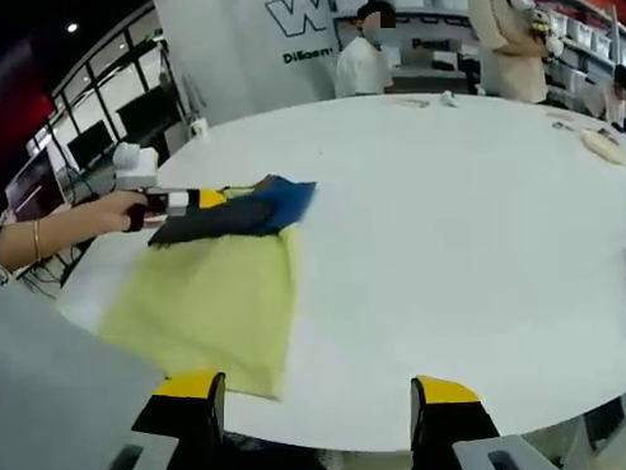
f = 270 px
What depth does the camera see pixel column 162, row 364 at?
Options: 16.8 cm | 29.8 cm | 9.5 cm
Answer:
29.8 cm
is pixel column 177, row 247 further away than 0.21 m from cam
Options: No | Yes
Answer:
Yes
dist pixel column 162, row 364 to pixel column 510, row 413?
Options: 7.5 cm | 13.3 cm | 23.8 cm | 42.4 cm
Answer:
42.4 cm
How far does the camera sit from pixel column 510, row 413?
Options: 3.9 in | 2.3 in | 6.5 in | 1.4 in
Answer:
6.5 in
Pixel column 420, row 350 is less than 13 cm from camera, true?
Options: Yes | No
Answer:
No
